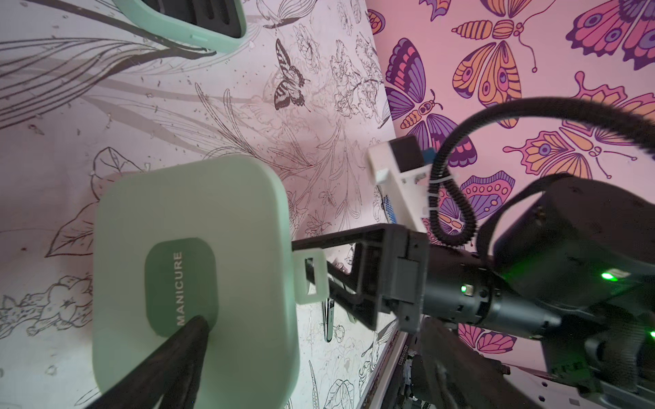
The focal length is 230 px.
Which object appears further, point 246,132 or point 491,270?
point 246,132

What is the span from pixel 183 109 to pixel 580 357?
330 mm

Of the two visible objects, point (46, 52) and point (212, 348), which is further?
point (46, 52)

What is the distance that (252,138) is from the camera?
23.2cm

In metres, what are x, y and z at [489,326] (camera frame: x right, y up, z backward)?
(0.129, -0.088, -0.171)

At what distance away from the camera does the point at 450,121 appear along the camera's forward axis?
534mm

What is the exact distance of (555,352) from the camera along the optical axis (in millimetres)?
166

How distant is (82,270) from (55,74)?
0.11 meters

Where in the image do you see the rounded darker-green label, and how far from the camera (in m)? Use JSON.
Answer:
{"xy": [181, 287], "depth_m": 0.101}

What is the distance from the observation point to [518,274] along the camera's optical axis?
15.1cm

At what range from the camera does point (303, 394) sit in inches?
9.34

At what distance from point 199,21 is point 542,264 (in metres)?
0.29

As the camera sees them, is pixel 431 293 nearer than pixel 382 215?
Yes

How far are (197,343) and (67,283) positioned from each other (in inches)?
3.90

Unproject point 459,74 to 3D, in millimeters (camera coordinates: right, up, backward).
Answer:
(315, 261, -503)

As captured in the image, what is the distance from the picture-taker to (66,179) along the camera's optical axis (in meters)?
0.13

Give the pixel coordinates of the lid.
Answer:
(195, 206)

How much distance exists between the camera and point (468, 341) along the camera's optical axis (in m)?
0.61

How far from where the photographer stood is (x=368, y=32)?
0.52 m
